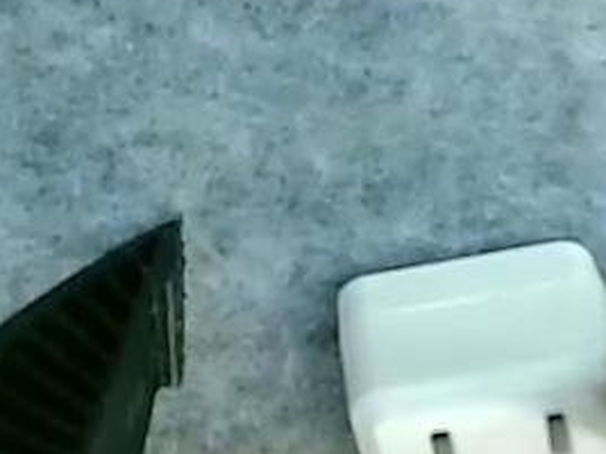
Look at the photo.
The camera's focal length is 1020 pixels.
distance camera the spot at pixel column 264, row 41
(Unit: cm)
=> Maybe 10.6 centimetres.
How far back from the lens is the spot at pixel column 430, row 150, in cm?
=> Around 11.5 centimetres.
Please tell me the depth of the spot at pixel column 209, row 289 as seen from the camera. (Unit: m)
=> Roughly 0.125 metres.
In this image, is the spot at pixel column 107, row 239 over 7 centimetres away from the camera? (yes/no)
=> Yes.
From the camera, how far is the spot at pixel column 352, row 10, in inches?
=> Maybe 4.1 inches.
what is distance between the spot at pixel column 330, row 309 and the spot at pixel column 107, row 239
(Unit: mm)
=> Approximately 28 millimetres.
